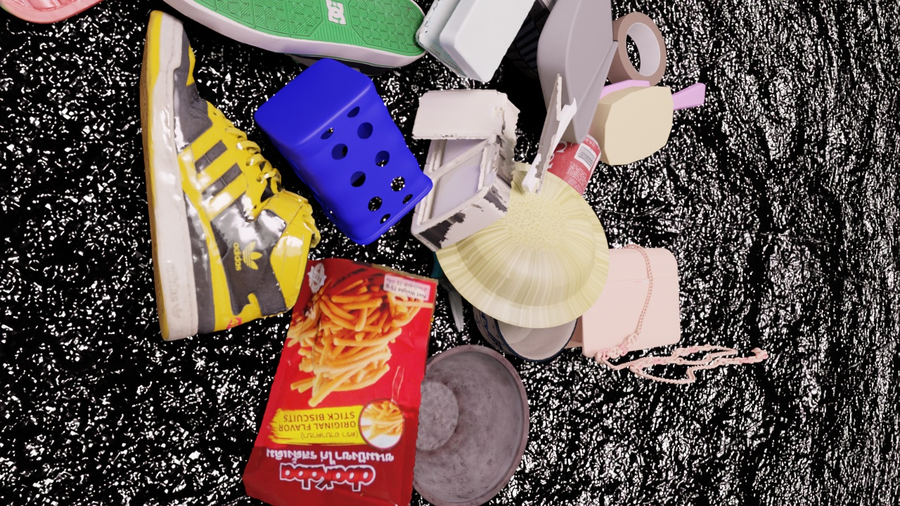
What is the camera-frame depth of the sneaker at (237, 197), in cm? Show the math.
Edge pixels: (154, 10), (181, 339)
True size across the view ≈ 25.1 cm
Apparent size = √((181 − 154)² + (339 − 10)²) = 330 px
Focal length ≈ 650 px
Distance = focal length × true size / apparent size = 650 × 25.1 / 330 = 49.4 cm
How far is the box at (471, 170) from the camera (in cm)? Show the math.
Edge pixels: (437, 90), (436, 251)
True size across the view ≈ 13.8 cm
Apparent size = √((437 − 436)² + (251 − 90)²) = 161 px
Distance = focal length × true size / apparent size = 650 × 13.8 / 161 = 55.7 cm
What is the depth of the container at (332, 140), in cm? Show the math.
Edge pixels: (294, 78), (401, 219)
True size across the view ≈ 14.2 cm
Apparent size = √((401 − 294)² + (219 − 78)²) = 177 px
Distance = focal length × true size / apparent size = 650 × 14.2 / 177 = 52.1 cm
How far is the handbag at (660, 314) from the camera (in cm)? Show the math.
Edge pixels: (605, 287), (767, 358)
True size across the view ≈ 19.2 cm
Apparent size = √((767 − 605)² + (358 − 287)²) = 177 px
Distance = focal length × true size / apparent size = 650 × 19.2 / 177 = 70.5 cm
